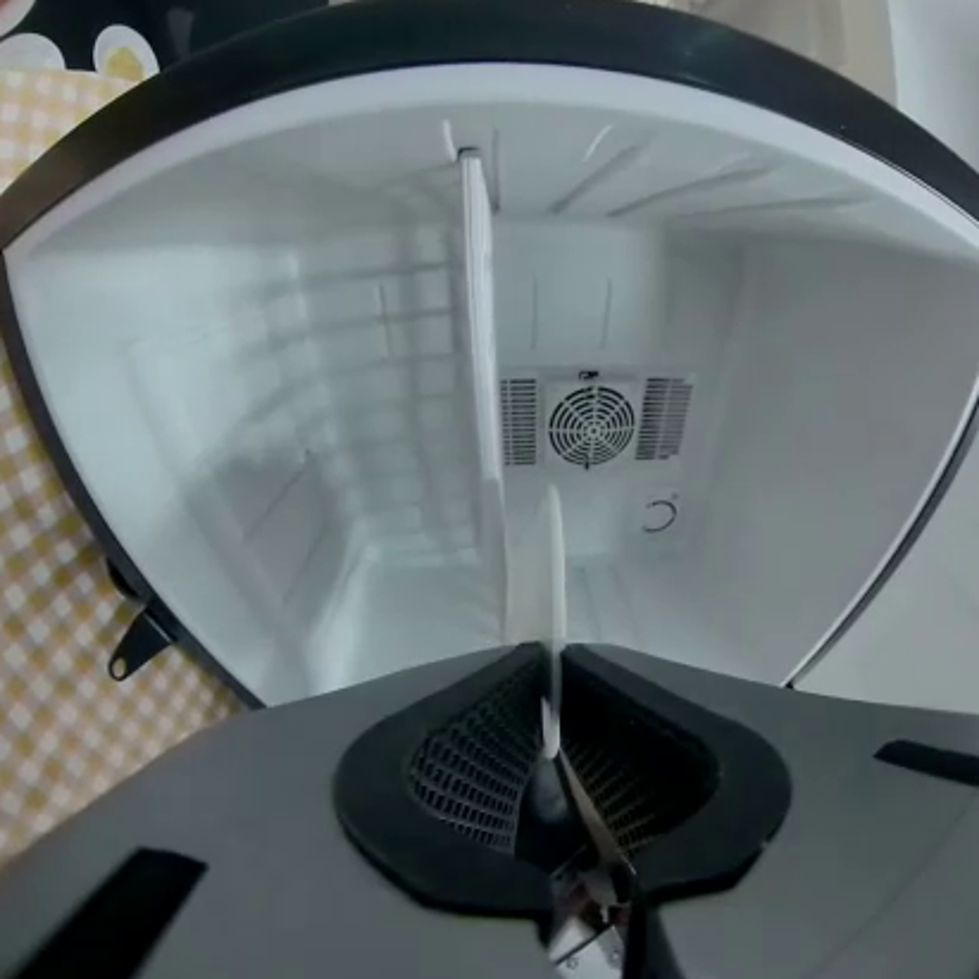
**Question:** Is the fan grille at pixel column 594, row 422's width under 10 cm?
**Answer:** yes

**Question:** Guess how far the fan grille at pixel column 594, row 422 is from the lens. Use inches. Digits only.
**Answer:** 12.6

